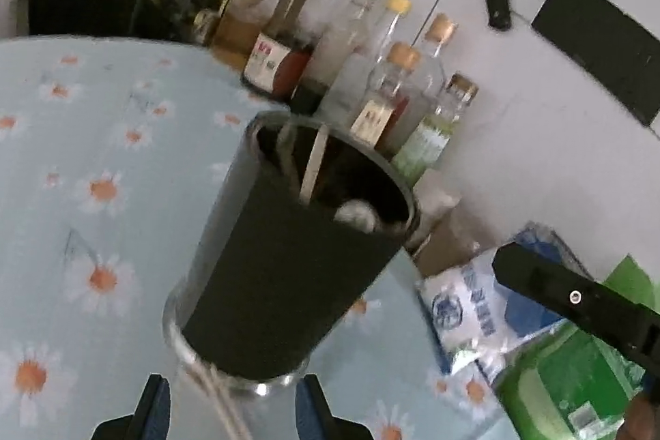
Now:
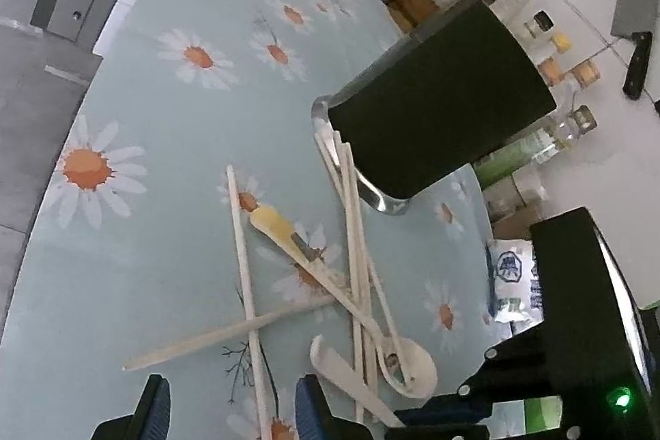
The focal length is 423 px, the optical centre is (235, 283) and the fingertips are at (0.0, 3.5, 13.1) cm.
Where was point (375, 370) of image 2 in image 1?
out of view
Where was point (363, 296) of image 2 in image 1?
out of view
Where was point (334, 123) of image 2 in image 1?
[186, 346]
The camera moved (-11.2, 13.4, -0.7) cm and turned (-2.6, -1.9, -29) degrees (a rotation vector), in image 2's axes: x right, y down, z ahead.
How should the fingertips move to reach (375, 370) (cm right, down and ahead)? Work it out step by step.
Match in image 1: out of view, so can't triangulate
Estimated depth ≈ 23.8 cm
Right of the camera ≈ 8.3 cm
Down from the camera ≈ 5.2 cm
From the fingertips = (right, down, depth) − fingertips = (8.3, 5.2, 23.8) − (0.0, 3.5, 13.1) = (8.3, 1.7, 10.7) cm
Between the fingers? no
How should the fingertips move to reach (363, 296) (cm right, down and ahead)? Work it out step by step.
Match in image 1: out of view, so can't triangulate
Estimated depth ≈ 25.8 cm
Right of the camera ≈ 8.1 cm
Down from the camera ≈ 0.8 cm
From the fingertips = (right, down, depth) − fingertips = (8.1, 0.8, 25.8) − (0.0, 3.5, 13.1) = (8.1, -2.7, 12.7) cm
Between the fingers? no
